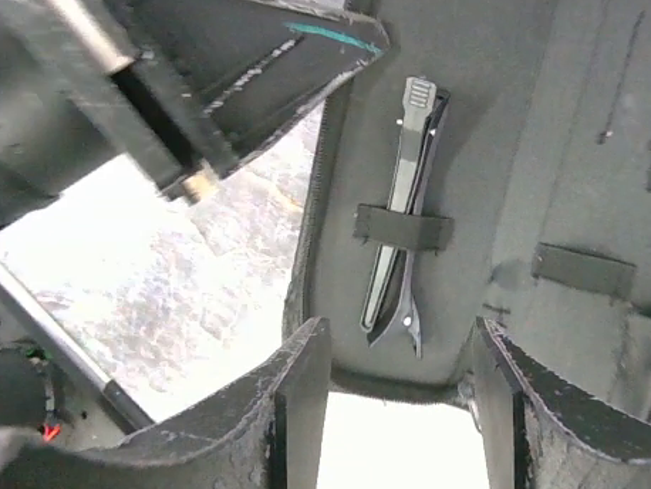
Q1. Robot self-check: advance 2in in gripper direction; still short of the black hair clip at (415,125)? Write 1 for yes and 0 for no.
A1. 1

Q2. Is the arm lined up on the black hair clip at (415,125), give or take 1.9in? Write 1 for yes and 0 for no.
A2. 1

